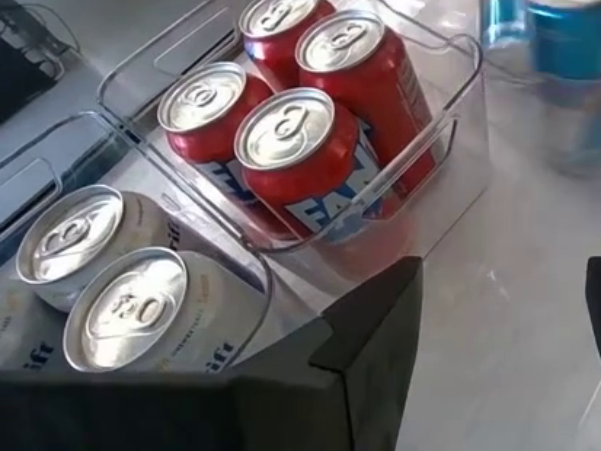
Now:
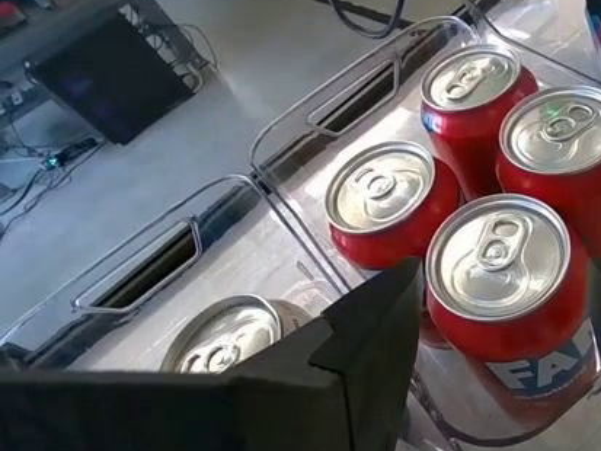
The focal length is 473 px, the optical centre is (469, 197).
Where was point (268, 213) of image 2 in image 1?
[137, 158]
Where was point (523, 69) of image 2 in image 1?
[322, 0]
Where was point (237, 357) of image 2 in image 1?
[91, 226]
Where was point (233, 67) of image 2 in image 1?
[103, 52]
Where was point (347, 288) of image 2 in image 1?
[213, 212]
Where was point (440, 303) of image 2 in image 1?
[245, 165]
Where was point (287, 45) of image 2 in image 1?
[162, 23]
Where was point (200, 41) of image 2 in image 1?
[55, 23]
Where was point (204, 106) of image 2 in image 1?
[69, 93]
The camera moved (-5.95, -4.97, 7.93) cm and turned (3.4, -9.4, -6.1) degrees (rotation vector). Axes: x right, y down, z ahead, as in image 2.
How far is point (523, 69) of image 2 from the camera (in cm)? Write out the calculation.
Same point in image 1: (322, 0)
Lens distortion: small
Corrected for the turn = (322, 0) rotated by (-3.4, 9.4, 6.1) degrees = (425, 28)
Parallax in x = 425 - 523 = -98 px
Pixels from centre = 425 - 469 = -44 px
Depth = (focal length × move right - pixels from centre × move ahead) / parallax = (473 × (-5.95) - (-44) × 7.93) / (-98) = (-2814.35 - (-348.92)) / (-98) = -2465.43 / (-98) = 25.2 cm
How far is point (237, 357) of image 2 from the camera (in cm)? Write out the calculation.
Same point in image 1: (91, 226)
Lens distortion: small
Corrected for the turn = (91, 226) rotated by (-3.4, 9.4, 6.1) degrees = (201, 217)
Parallax in y = 217 - 357 = -140 px
Pixels from centre = 217 - 197 = 20 px
Depth = (focal length × move down - pixels from centre × move ahead) / parallax = (473 × (-4.97) - 20 × 7.93) / (-140) = (-2350.81 - 158.6) / (-140) = -2509.41 / (-140) = 17.9 cm
